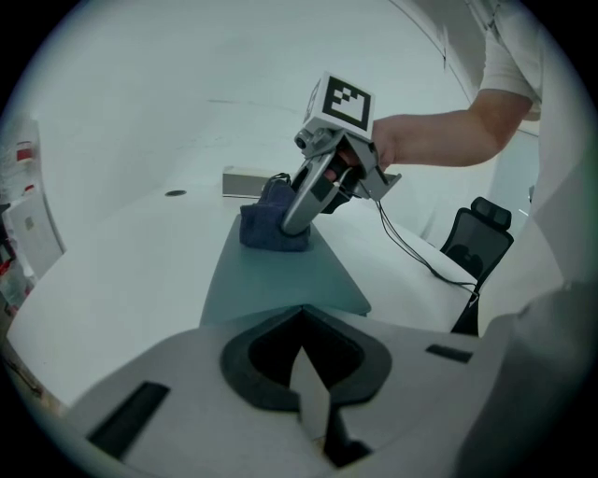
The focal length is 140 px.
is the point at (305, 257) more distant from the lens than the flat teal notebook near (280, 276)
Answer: yes
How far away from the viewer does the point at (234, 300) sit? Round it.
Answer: ~12 cm
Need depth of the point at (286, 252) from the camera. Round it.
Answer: ~18 cm
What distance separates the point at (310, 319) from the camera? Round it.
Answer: ~9 cm
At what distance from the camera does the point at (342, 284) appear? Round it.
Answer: ~14 cm
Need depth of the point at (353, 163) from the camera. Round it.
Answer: ~15 cm
